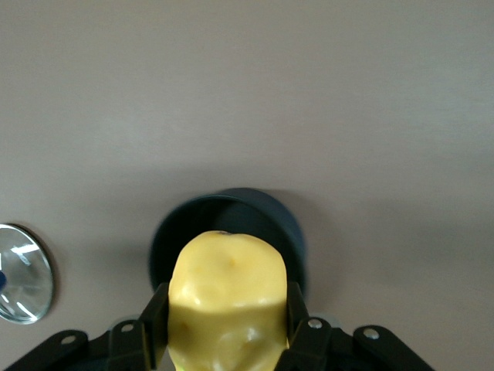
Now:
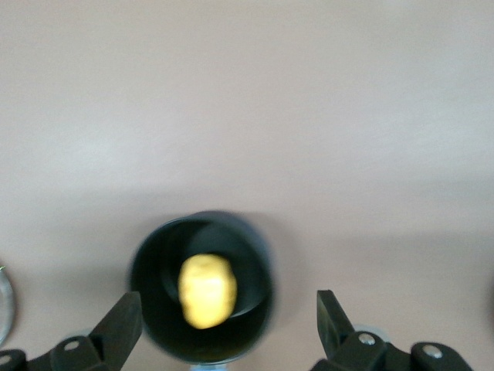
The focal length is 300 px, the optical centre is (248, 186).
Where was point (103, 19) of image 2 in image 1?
out of view
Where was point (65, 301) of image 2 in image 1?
[99, 276]
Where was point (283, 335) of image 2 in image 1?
hidden
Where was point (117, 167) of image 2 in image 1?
[142, 142]
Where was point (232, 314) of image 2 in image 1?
hidden
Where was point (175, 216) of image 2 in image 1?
[201, 193]
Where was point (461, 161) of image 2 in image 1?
out of view
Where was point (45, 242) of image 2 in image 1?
[78, 219]
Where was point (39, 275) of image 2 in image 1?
[75, 250]
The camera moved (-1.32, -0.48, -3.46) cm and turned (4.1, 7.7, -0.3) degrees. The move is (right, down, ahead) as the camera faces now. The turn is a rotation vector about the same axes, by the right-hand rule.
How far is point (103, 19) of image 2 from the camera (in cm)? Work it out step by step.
In image 1: out of view, so can't triangulate
Depth ≈ 40.3 cm
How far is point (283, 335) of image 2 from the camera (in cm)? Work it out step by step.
In image 1: hidden, so can't triangulate
Depth ≈ 40.6 cm
